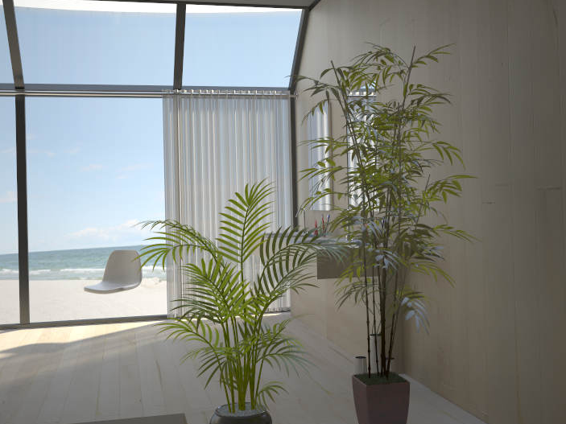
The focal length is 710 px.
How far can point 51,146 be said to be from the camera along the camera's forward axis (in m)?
16.1

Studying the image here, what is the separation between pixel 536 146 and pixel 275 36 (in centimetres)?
1441

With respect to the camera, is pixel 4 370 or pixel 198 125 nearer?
pixel 4 370

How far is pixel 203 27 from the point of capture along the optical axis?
1669 centimetres

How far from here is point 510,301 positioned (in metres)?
3.11

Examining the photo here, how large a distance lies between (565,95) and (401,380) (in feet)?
4.56

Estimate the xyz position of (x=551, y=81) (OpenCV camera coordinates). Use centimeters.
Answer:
(105, -51, 276)

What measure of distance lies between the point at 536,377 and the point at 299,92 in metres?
4.23

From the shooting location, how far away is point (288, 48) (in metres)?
16.7

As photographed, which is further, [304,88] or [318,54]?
[304,88]

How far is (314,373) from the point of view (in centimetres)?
440

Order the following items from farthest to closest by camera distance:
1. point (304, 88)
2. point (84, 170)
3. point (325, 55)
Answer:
1. point (84, 170)
2. point (304, 88)
3. point (325, 55)

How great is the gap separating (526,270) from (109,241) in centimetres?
1440

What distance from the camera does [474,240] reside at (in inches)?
134

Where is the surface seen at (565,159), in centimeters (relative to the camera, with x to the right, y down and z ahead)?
(107, -20, 269)

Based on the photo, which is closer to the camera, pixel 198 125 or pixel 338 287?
pixel 338 287

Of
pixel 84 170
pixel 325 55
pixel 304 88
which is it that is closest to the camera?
pixel 325 55

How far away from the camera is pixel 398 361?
432 cm

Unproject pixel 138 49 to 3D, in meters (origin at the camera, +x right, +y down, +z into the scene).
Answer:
(-3.35, -3.78, 16.53)

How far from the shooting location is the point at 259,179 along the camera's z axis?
669 cm

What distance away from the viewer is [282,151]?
21.9ft

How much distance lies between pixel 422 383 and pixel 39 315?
13.6 m

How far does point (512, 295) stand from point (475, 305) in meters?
0.35
